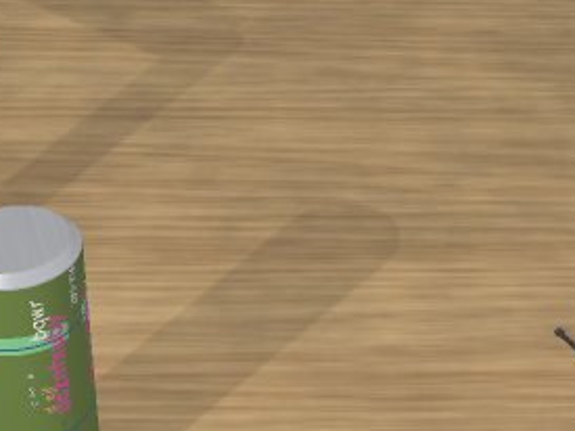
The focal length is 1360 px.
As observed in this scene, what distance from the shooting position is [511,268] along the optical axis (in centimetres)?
74.8

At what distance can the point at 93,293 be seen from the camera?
73.1 cm

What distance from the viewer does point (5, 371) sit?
547 mm

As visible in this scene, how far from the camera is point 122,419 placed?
0.654m
